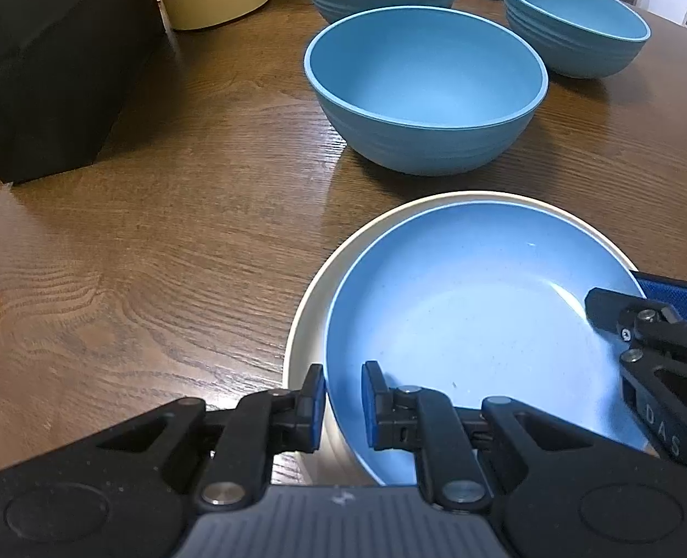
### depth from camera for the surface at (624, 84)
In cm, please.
30.7

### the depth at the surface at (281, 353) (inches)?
8.2

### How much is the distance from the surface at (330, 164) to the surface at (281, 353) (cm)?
13.3

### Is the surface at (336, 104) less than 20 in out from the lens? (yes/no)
yes

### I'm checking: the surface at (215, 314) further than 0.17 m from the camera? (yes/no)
yes

